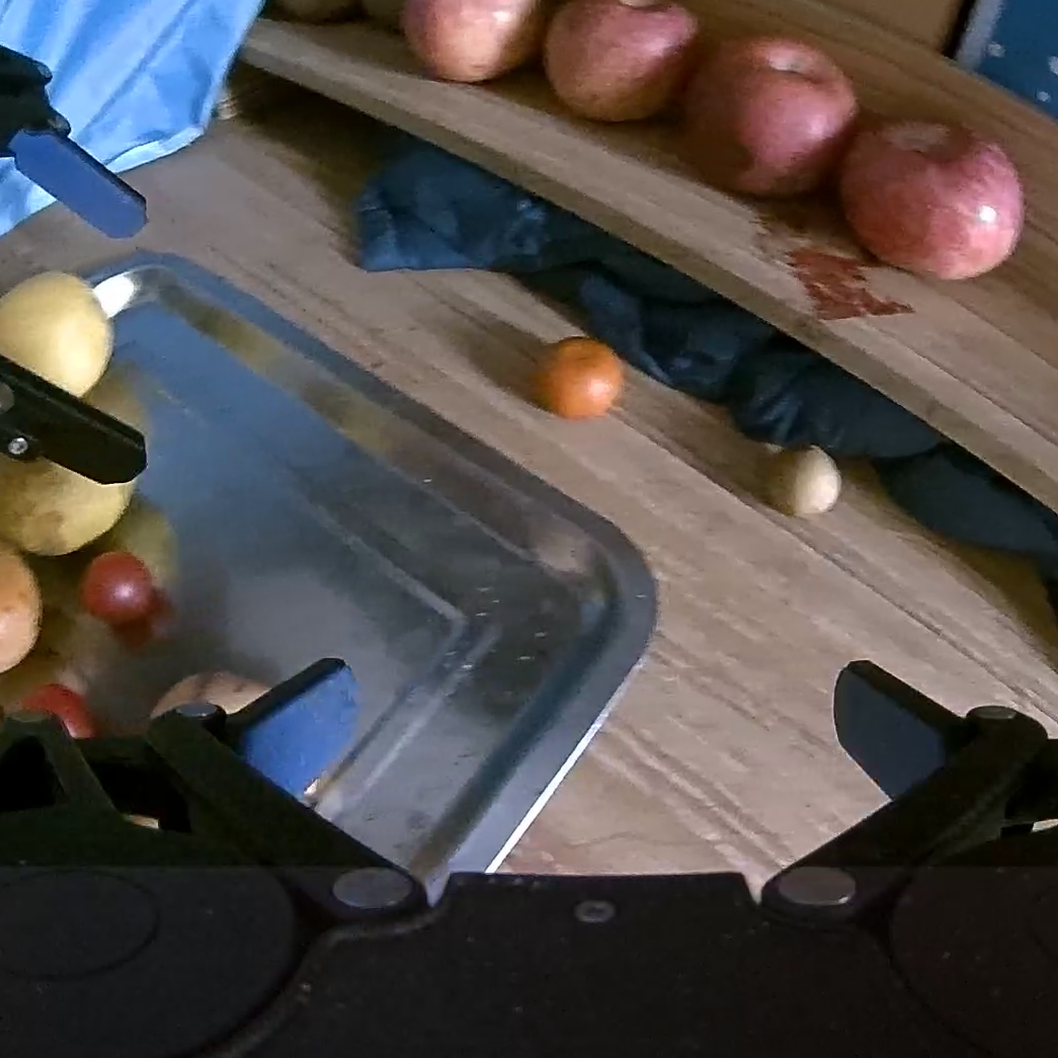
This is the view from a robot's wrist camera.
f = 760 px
### A puck slides from the yellow lemon horizontally toward the left border of the image. Will it go over the image's central vertical line?
[A] no [B] yes
A

### Trimming the picture from its left side, which would disappear sooner: the mandarin at x=580, y=378 or the small brownish fruit at x=803, y=481?
[A] the small brownish fruit [B] the mandarin
B

### From the camera's view, to catch the yellow lemon before it topples sideways into the small brownish fruit at x=803, y=481, put the support on its left or right side?
[A] left [B] right
B

### To tow the yellowish mango toward the nearer side edge of the picture, do you pull it right?
[A] yes [B] no
B

